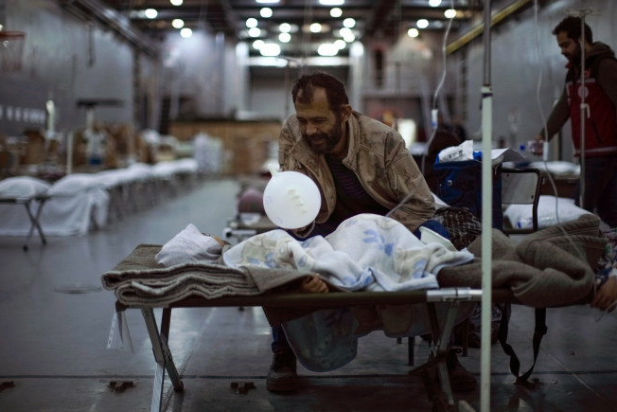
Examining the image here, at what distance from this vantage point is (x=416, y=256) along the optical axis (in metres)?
2.04

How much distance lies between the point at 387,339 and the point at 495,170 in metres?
0.98

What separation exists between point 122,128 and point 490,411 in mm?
11440

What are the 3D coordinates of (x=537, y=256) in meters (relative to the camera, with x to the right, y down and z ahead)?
(0.69, 0.15, 2.04)

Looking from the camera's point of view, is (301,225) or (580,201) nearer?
(301,225)

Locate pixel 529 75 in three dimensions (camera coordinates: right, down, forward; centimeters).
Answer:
(361, -213, 1116)

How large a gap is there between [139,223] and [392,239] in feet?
21.9

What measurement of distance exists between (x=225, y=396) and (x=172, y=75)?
68.8 ft

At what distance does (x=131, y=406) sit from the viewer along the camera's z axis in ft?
7.78

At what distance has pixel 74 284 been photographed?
4.66 meters

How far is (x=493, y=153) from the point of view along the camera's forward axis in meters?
2.85

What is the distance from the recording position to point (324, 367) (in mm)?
2446

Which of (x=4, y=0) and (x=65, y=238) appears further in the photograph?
(x=4, y=0)

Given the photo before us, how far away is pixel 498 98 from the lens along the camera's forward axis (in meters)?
13.6

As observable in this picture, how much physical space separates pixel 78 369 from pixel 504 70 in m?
10.8

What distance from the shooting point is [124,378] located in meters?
2.70

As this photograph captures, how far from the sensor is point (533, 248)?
6.79ft

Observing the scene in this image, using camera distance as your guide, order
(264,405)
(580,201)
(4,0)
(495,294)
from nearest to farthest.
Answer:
(495,294), (264,405), (580,201), (4,0)

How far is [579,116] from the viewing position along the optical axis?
3955 mm

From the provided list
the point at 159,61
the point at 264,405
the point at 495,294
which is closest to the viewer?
the point at 495,294

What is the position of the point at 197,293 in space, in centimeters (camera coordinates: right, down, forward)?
(-32, 25, 194)

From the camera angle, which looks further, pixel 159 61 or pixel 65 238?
pixel 159 61

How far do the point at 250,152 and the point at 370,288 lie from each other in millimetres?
18769
